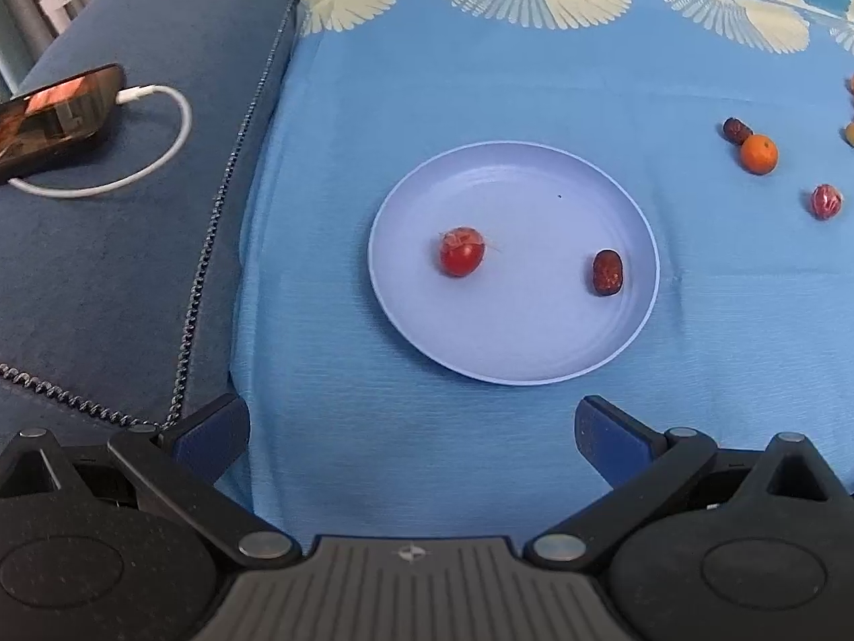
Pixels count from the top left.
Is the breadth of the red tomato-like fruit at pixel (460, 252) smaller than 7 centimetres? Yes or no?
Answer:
Yes.
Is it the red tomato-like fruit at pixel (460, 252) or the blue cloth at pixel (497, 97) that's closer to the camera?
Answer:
red tomato-like fruit
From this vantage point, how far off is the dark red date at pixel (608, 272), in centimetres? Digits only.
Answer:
32.8
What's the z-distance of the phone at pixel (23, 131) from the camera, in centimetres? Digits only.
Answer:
22.9
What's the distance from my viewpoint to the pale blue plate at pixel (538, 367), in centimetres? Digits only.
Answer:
31.1
